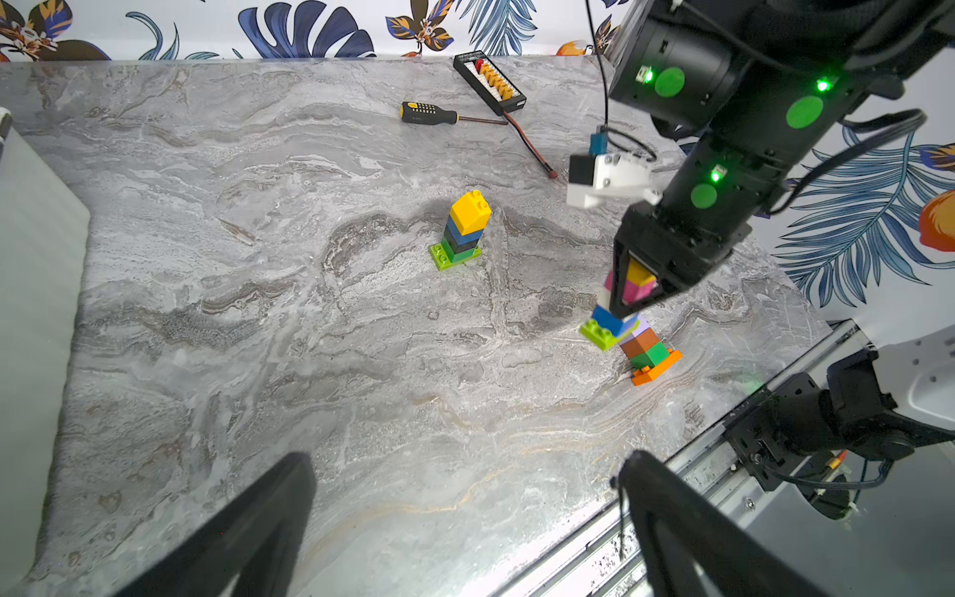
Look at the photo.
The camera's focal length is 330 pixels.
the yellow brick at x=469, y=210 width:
4.2 centimetres.
